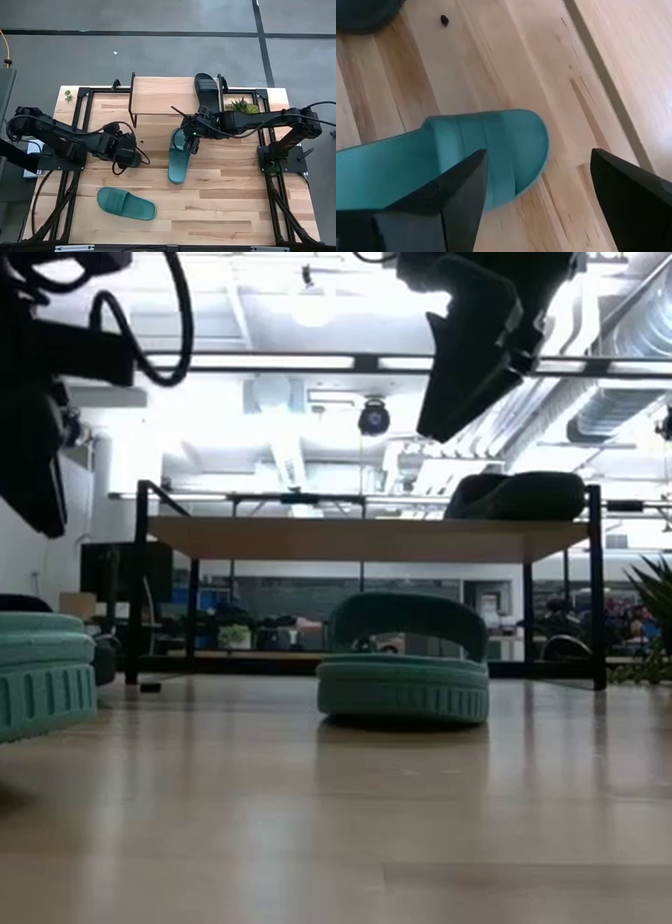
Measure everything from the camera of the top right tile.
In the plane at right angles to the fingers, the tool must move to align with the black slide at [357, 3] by 20 cm left and 8 cm up.
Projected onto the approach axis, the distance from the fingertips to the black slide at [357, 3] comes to 21 cm.
